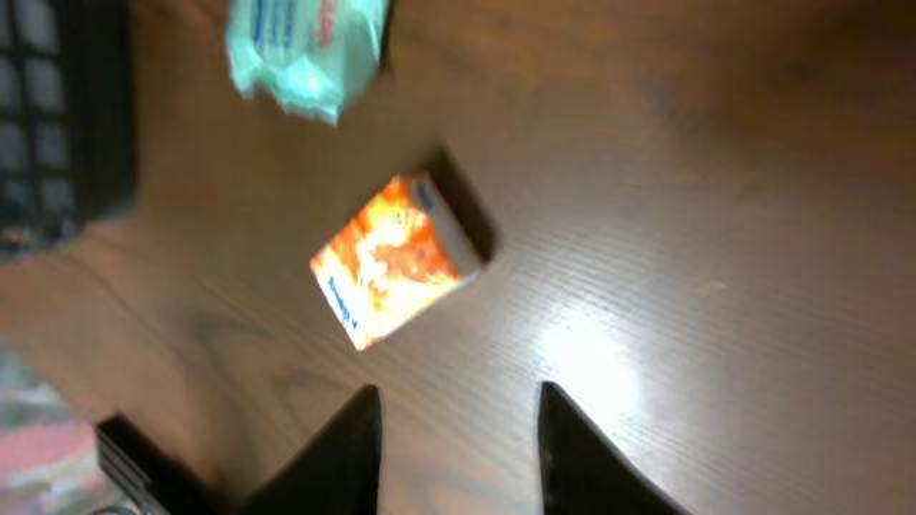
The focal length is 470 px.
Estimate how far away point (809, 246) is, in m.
0.15
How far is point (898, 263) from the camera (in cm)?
13.8
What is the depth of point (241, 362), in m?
0.33
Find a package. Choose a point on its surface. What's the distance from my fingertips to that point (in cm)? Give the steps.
Where the fingertips would meet: at (452, 426), depth: about 9.5 cm
Package: at (398, 258), depth: about 19.7 cm
Ahead = object depth - fingertip depth = 19.7 - 9.5 = 10.2 cm
Right of the fingertips: about -2.3 cm
Down from the fingertips: about -3.4 cm
Straight-line distance = sqrt(ahead^2 + right^2 + down^2) = sqrt(10.2^2 + (-2.3)^2 + (-3.4)^2) = 11.0 cm
